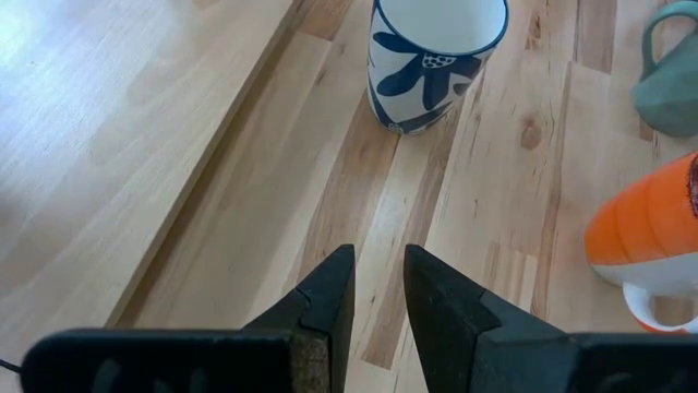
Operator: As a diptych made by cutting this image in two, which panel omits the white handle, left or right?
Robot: left
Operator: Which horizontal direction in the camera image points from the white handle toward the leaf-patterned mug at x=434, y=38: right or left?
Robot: left
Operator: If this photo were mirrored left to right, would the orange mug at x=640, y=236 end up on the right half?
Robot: no
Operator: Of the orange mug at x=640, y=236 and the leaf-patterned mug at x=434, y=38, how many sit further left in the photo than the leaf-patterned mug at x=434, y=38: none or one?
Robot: none
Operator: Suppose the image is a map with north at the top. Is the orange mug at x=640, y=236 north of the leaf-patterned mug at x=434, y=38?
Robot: no
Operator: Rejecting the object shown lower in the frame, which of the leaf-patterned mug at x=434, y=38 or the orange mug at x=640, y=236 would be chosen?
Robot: the leaf-patterned mug
